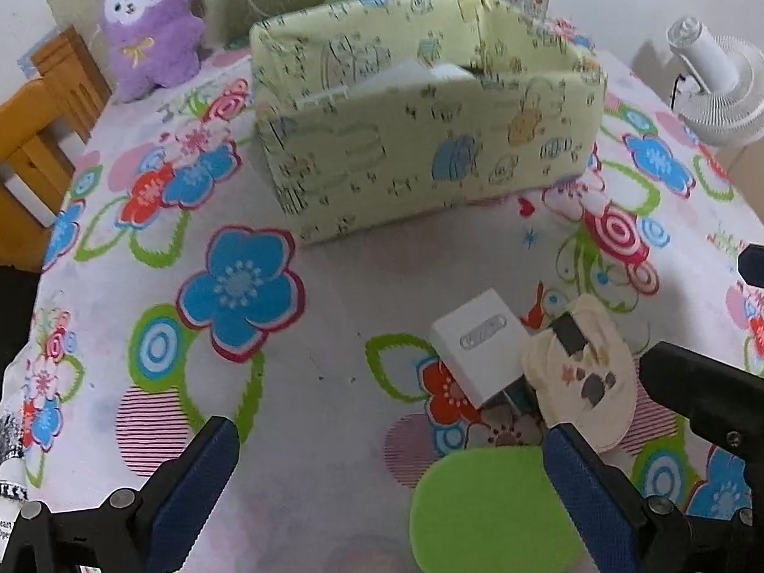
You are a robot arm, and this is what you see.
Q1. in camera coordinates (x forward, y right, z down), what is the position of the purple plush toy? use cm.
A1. [28.4, -25.3, -32.5]

